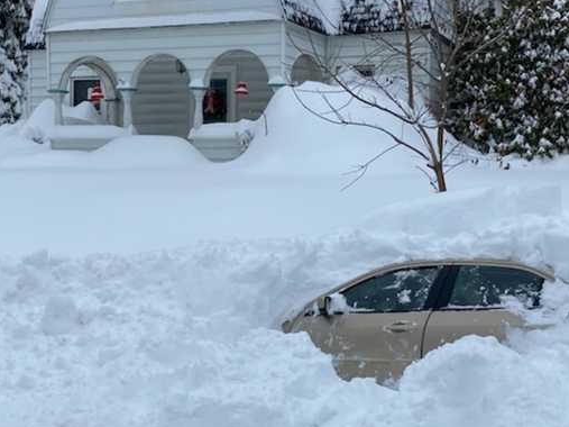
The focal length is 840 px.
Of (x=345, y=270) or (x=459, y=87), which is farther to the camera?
(x=459, y=87)

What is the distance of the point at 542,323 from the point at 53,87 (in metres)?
16.6

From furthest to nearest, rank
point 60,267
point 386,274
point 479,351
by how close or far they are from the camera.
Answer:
point 60,267
point 386,274
point 479,351

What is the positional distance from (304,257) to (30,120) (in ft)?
48.8

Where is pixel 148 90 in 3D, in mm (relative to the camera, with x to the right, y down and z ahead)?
(-3729, -3378, 23124)

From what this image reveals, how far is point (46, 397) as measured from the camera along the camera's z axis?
6.02 metres

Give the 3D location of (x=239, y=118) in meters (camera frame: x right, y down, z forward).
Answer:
(-1.18, -2.51, 22.16)

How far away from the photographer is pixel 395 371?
20.0 ft

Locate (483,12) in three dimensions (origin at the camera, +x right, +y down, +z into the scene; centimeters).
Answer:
(456, -460, 1904)

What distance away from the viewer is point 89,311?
807 centimetres

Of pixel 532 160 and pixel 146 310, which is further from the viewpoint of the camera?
pixel 532 160

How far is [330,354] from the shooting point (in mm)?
6345

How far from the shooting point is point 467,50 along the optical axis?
1929 cm

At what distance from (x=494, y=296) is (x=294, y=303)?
224cm

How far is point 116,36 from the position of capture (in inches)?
771

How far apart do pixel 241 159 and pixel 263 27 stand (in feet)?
11.1

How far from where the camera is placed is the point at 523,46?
1750 cm

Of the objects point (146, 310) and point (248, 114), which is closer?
point (146, 310)

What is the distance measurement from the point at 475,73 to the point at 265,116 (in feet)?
15.5

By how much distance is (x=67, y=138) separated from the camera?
1947 centimetres

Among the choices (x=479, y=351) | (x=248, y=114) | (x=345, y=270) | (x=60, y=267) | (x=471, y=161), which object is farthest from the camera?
(x=248, y=114)

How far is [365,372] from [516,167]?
1123 cm

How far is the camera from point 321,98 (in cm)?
1703
